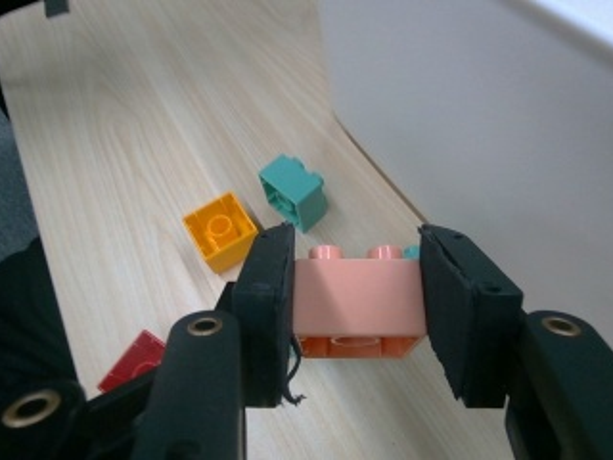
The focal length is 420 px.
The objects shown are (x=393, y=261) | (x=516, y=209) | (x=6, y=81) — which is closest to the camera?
(x=393, y=261)

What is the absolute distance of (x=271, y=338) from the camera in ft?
0.24

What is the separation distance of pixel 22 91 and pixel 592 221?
397 mm

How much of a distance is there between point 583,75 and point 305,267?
79 mm

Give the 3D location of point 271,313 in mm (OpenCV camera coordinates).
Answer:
(-6, 14, 73)

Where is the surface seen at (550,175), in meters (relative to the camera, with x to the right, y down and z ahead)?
(0.074, -0.016, 0.122)

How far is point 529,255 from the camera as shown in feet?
0.51

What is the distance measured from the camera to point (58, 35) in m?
0.37

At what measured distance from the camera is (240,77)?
318 mm

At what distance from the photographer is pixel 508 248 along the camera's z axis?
0.17 metres

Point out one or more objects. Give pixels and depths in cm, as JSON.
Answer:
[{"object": "salmon-pink brick", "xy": [357, 299], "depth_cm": 9.4}]

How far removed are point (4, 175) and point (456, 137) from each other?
1309mm

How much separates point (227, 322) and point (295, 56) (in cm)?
29.3

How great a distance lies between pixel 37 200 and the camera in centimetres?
28.0

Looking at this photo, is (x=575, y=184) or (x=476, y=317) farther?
(x=575, y=184)

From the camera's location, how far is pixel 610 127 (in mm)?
96

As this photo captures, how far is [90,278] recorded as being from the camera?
0.804 ft

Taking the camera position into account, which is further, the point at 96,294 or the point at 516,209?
the point at 96,294
